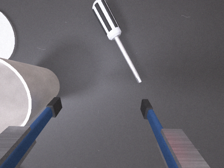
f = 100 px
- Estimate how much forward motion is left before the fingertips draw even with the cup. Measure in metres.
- 0.049 m along the approach axis.
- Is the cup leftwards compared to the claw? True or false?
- true
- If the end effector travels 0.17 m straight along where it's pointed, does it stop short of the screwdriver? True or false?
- false
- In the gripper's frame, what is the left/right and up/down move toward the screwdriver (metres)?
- 0.013 m to the right and 0.079 m up in the gripper's own frame.
